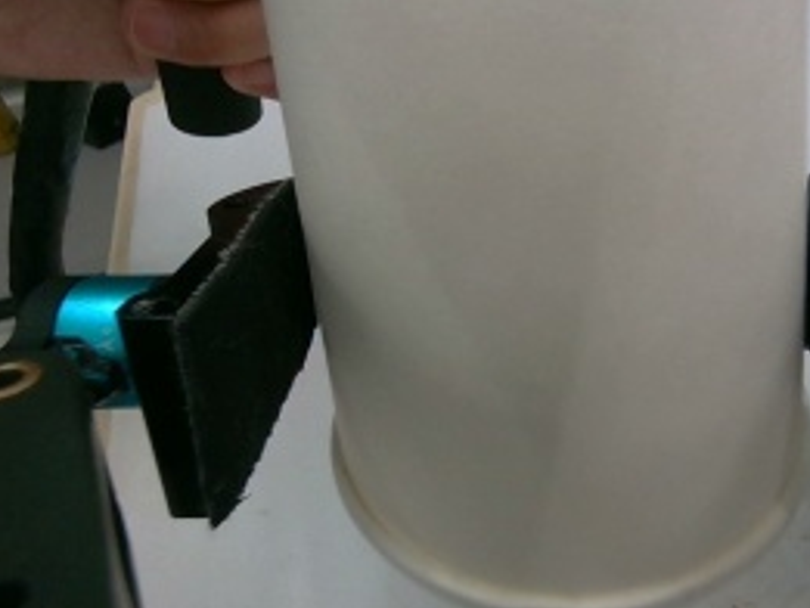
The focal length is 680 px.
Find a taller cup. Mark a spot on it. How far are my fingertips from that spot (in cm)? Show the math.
Where the fingertips would meet: at (552, 296), depth: about 11.2 cm
Taller cup: at (538, 35), depth: about 6.7 cm
Ahead = object depth - fingertip depth = 6.7 - 11.2 = -4.5 cm
Right of the fingertips: about -0.5 cm
Down from the fingertips: about -2.9 cm
Total distance = sqrt(ahead^2 + right^2 + down^2) = sqrt((-4.5)^2 + (-0.5)^2 + (-2.9)^2) = 5.4 cm
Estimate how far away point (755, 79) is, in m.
0.074
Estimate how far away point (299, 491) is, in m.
0.194
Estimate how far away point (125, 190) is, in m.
0.355
